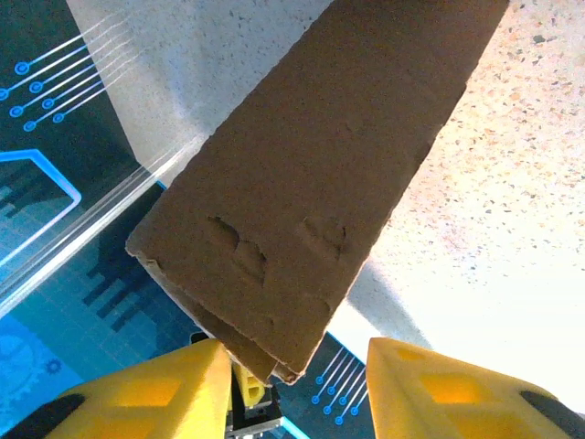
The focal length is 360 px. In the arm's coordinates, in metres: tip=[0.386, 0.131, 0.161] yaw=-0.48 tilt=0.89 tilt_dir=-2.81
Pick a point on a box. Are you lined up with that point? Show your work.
Box: pixel (320, 165)
Where the gripper would land if it went straight down: (529, 61)
Offset right in the image ≈ -0.024 m
Offset up in the image ≈ 0.024 m (measured parallel to the ground, though from here the point appears below the landing spot)
Image right, in the arm's axes = (cos(yaw), sin(yaw)) = (cos(-0.48), sin(-0.48)) = (0.887, -0.462)
Image up, in the arm's axes = (-sin(yaw), cos(yaw)) = (0.462, 0.887)
Move = offset right × image right + offset up × image up = -0.024 × (0.887, -0.462) + 0.024 × (0.462, 0.887) = (-0.010, 0.032) m
Goal = tip + move = (0.386, 0.131) + (-0.010, 0.032) = (0.376, 0.163) m
Distance to move = √((-0.010)² + 0.032²) = 0.034 m
Lined up (within 0.02 m)? 0.034 ≥ 0.02, so no
